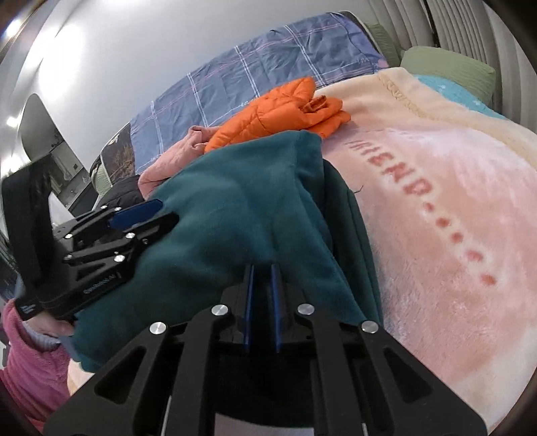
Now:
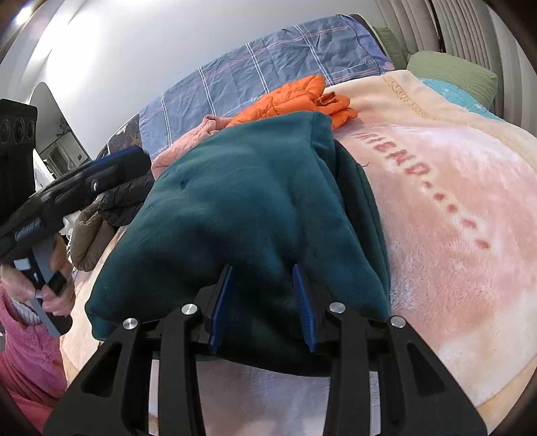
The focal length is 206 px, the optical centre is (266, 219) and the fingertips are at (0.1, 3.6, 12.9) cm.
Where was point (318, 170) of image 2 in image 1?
[301, 207]
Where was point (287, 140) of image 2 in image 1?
[270, 169]
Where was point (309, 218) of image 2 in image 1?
[292, 265]
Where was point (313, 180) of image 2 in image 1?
[295, 221]
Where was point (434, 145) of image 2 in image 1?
[436, 155]
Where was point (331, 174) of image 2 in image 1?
[317, 209]
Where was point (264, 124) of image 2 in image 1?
[248, 148]
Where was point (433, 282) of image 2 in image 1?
[430, 326]
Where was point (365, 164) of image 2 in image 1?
[358, 189]
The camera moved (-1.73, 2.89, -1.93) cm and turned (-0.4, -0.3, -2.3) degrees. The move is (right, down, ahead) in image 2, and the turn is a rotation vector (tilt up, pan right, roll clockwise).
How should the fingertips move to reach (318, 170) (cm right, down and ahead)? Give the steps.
In image 1: (301, 207)
Lens distortion: small
With the camera's turn undone = (301, 207) rotated by (0.4, 0.3, 2.3) degrees = (303, 207)
Shift in y = 207 − 170 = 37 px
Pixels from centre = 207 − 219 = -12 px
Depth = (focal length × move down − pixels from centre × move ahead) ÷ shift = (206 × 2.89 − (-12) × (-1.93)) ÷ 37 = (595.34 − 23.16) ÷ 37 = 572.18 ÷ 37 = 15.5 cm
Right of the camera ≈ 4.1 cm
Down from the camera ≈ -3.9 cm
From the fingertips = (right, down, depth) − fingertips = (4.1, -3.9, 15.5) − (0.1, 3.6, 12.9) = (4.0, -7.5, 2.6) cm
If I closed now, would that point be between the fingertips? no
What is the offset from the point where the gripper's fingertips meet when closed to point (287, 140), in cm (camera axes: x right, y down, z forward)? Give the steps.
In image 1: (270, 169)
Lens distortion: too large to triangulate
Estimated depth ≈ 17.6 cm
Right of the camera ≈ 1.9 cm
Down from the camera ≈ -7.1 cm
From the fingertips = (right, down, depth) − fingertips = (1.9, -7.1, 17.6) − (0.1, 3.6, 12.9) = (1.8, -10.7, 4.7) cm
If I closed now, would that point be between the fingertips? no
